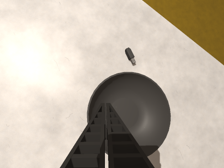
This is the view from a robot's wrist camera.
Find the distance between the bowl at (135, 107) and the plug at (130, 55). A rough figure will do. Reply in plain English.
The bowl at (135, 107) and the plug at (130, 55) are 5 in apart.
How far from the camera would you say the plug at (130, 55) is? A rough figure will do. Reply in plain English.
From where the picture was taken, the plug at (130, 55) is about 12 in away.
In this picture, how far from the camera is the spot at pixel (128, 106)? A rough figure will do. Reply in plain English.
The spot at pixel (128, 106) appears at a camera distance of 11 in.
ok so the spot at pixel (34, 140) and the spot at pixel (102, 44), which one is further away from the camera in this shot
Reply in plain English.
Looking at the spot at pixel (34, 140) and the spot at pixel (102, 44), the one further back is the spot at pixel (102, 44).
